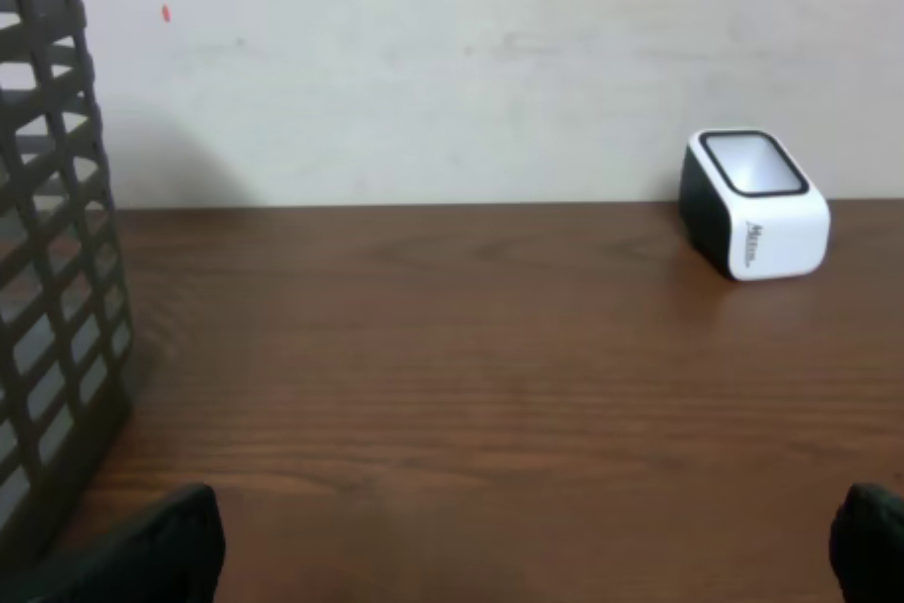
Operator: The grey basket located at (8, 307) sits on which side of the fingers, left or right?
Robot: left
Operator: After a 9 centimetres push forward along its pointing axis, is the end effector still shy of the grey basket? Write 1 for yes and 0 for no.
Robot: 1
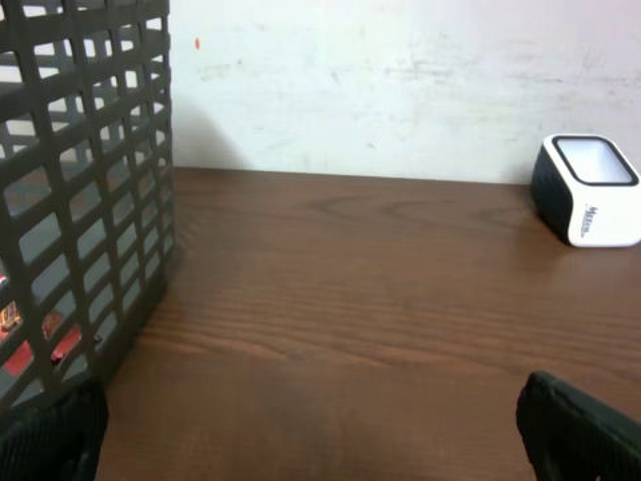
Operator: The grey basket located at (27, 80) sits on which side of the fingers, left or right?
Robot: left
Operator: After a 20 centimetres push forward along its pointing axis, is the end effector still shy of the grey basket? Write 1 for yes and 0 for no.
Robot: 0
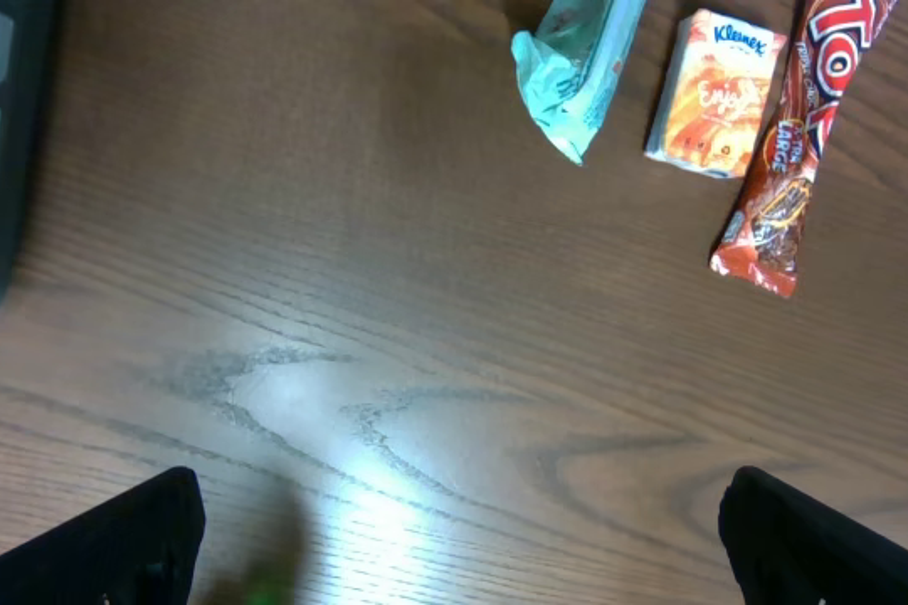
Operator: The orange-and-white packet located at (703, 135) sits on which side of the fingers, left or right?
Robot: right
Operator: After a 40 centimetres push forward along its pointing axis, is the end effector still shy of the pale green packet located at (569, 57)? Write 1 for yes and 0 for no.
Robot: 0
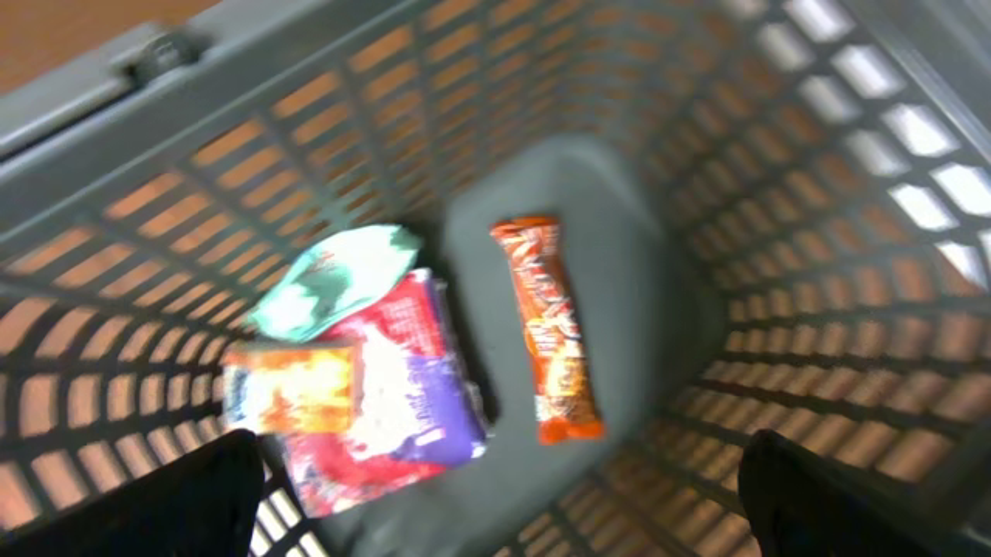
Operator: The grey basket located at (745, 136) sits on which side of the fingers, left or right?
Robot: right
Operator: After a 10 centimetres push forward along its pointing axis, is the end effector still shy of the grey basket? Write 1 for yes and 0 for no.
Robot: 1
